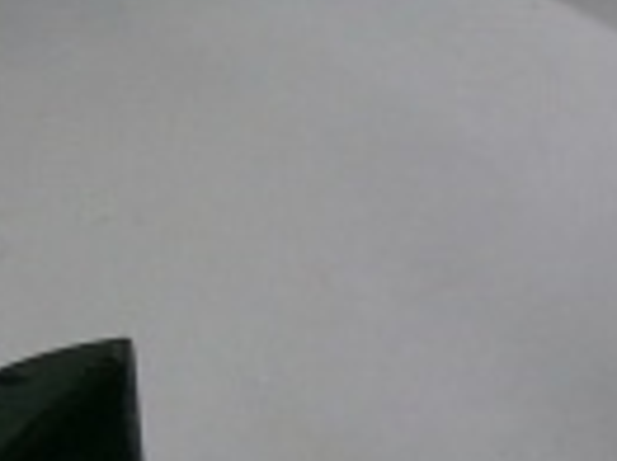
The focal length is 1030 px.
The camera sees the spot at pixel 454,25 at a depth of 226 millimeters.
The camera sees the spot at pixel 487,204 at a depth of 186 millimeters.
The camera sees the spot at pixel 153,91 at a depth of 236 millimeters.
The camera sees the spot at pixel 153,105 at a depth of 232 millimeters.
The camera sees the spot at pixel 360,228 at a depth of 190 millimeters.
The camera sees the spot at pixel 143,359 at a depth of 182 millimeters.
